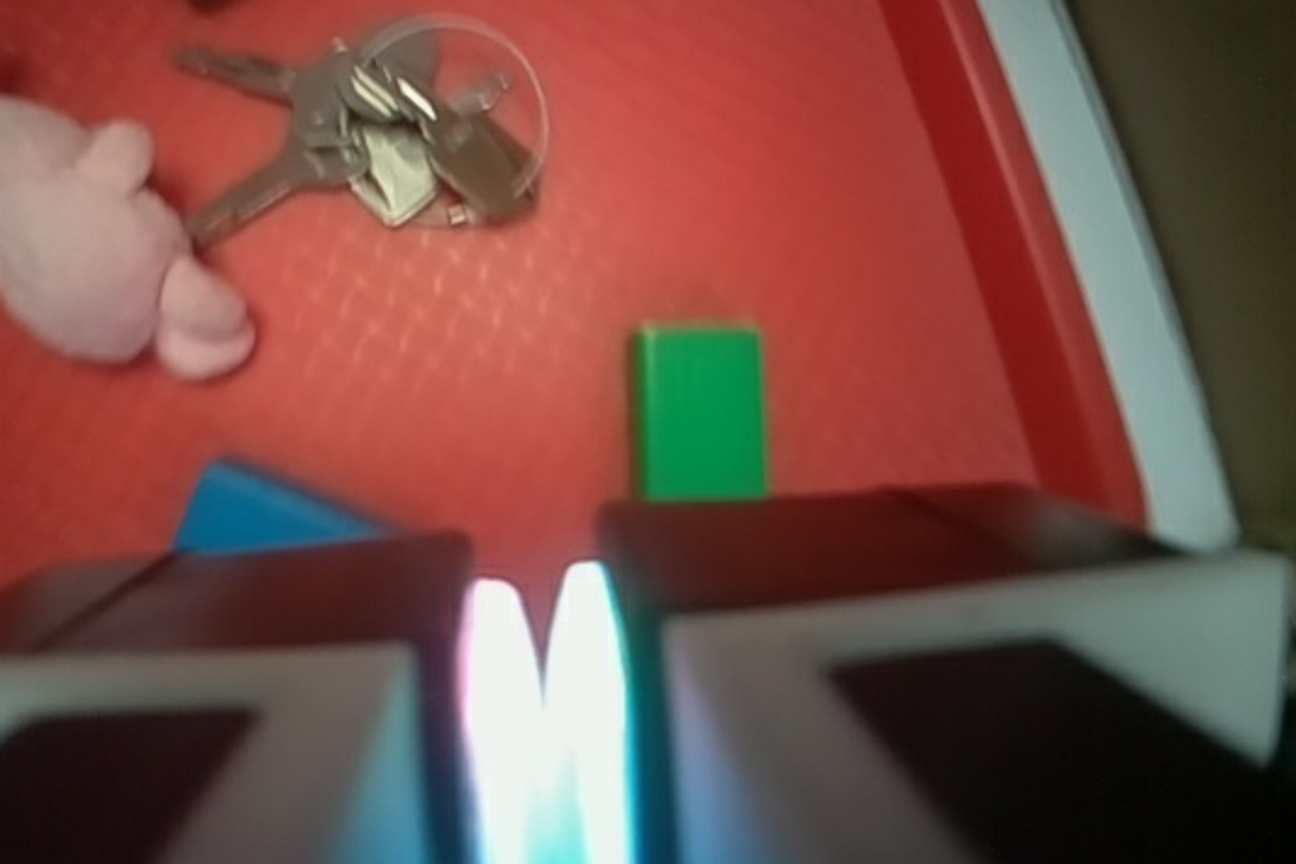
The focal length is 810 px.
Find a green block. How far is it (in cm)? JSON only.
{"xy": [699, 406], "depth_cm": 18.1}
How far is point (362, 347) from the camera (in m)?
0.190
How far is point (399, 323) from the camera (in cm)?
19.2
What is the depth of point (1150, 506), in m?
0.209
